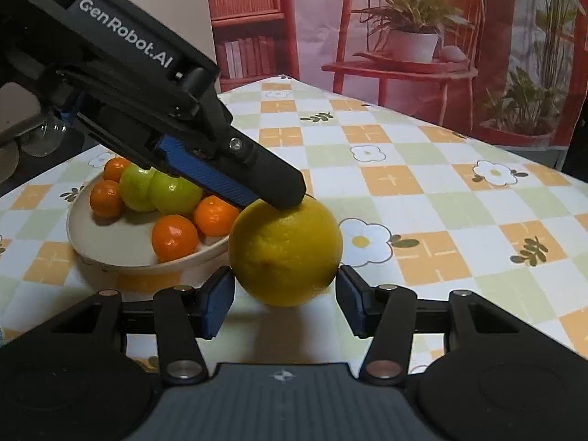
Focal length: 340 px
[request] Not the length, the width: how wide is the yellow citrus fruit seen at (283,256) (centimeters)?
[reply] 4.7
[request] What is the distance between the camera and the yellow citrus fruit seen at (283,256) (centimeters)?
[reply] 12.7
